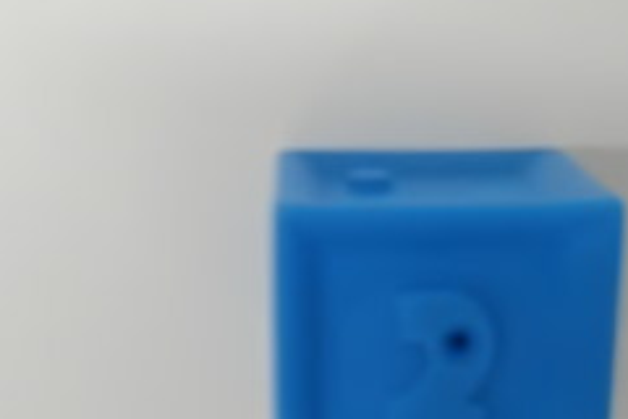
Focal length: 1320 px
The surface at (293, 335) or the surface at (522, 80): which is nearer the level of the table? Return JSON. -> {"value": "surface at (522, 80)"}
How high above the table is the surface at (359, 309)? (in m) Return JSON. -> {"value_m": 0.052}
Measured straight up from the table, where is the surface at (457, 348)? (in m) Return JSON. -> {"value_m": 0.052}
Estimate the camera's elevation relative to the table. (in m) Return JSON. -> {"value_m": 0.252}
